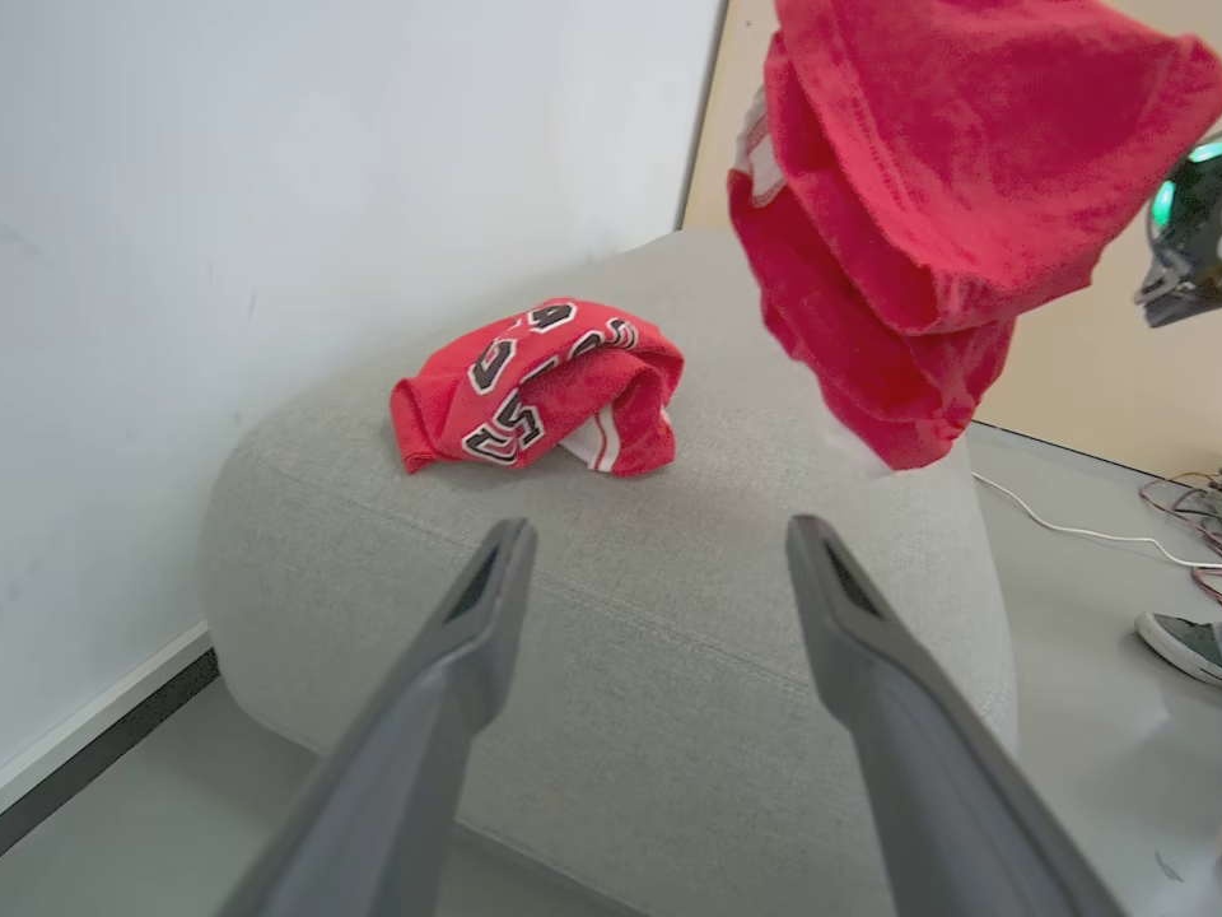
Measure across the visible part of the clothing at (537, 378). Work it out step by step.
Real size ≈ 9.2 cm
Edge pixels: (536, 459), (538, 307)
Apparent size = √((538 - 536)² + (459 - 307)²) = 152 px
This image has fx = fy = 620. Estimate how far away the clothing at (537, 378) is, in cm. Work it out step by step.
Distance = focal length · real size / apparent size = 620 · 9.2 / 152 = 37.5 cm
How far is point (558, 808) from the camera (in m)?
0.39
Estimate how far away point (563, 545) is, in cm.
36.8
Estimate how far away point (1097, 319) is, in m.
1.39
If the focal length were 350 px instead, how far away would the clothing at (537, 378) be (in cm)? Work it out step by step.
Distance = focal length · real size / apparent size = 350 · 9.2 / 152 = 21.2 cm
